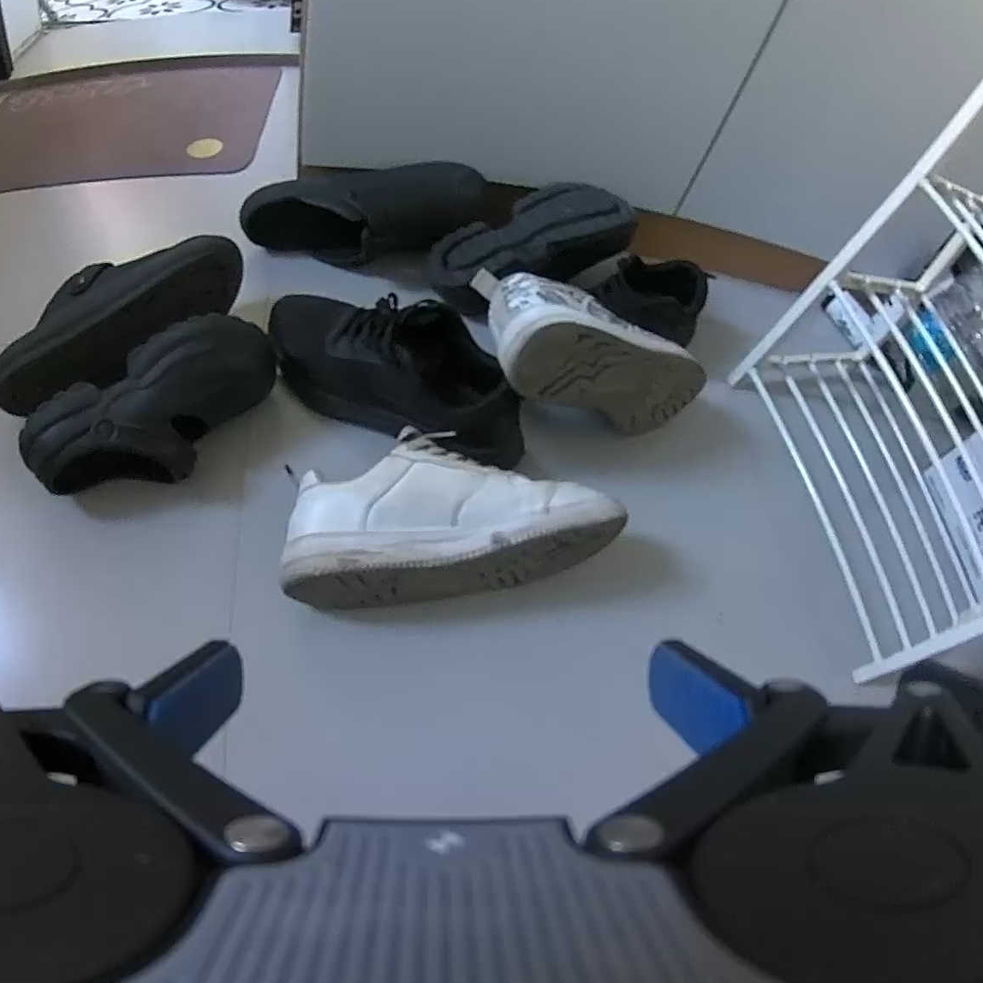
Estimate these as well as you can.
**The white rack at (866, 439) is fixed in place; which horizontal direction should the black sneaker at (390, 366) be shifted to reach it?
[A] left
[B] right**
B

**The brown doormat is the target. Does the black sneaker at (390, 366) need to go farther from the camera or closer to it to reach it? Select one.
[A] farther
[B] closer**
A

**Would a person carrying the brown doormat over to the white rack at (866, 439) have to move it toward the right or the left side of the photo?
[A] left
[B] right**
B

**Can you confirm whether the black sneaker at (390, 366) is wider than 20 cm?
[A] No
[B] Yes**
A

**I need the white sneaker at (432, 525) at the white rack at (866, 439). Do I move it left or right in the picture?
[A] right
[B] left**
A

**Which way in the image, up or down, should the robot move the brown doormat to put it at the white sneaker at (432, 525)?
[A] down
[B] up**
A

